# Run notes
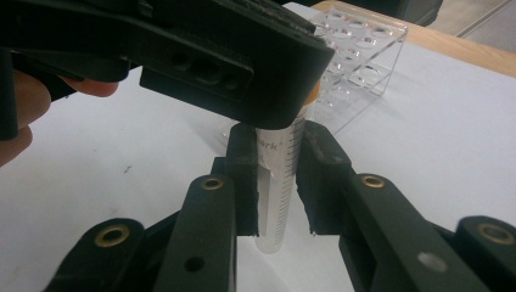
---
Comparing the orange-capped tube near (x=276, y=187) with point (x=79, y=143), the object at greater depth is point (x=79, y=143).
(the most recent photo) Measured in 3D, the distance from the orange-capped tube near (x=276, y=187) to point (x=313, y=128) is 0.025 meters.
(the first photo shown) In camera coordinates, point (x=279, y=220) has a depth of 0.114 meters.
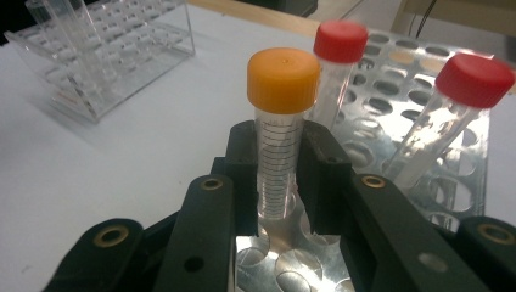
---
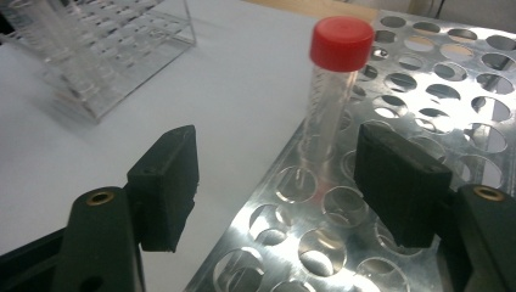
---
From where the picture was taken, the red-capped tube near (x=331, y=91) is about 0.102 meters away.
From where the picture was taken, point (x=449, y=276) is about 0.061 meters away.
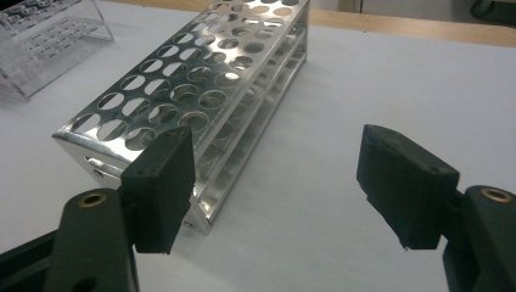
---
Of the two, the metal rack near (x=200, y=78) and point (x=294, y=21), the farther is point (x=294, y=21).
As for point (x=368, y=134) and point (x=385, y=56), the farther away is point (x=385, y=56).
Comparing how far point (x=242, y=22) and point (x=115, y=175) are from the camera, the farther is point (x=242, y=22).
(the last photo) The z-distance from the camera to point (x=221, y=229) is 0.197 meters.
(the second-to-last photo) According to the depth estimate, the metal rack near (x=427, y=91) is 0.155 meters from the camera.
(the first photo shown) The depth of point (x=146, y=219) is 0.196 meters.
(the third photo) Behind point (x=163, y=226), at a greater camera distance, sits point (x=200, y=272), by 0.032 meters.
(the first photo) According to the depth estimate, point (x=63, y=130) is 0.266 meters from the camera.
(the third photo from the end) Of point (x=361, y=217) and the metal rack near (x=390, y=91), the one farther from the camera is the metal rack near (x=390, y=91).
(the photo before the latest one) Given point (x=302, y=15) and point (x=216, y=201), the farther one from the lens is point (x=302, y=15).
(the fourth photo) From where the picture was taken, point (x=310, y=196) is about 0.209 meters away.
